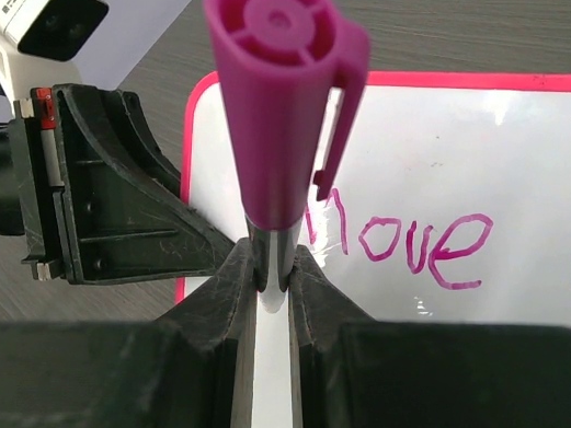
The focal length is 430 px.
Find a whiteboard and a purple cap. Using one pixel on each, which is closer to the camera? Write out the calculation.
Whiteboard: pixel (510, 175), depth ≈ 15.1 cm
Purple cap: pixel (285, 46), depth ≈ 4.0 cm
Depths: 4.0 < 15.1
Closer to the camera: purple cap
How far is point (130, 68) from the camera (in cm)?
66.5
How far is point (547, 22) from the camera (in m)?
0.38
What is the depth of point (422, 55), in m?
0.41
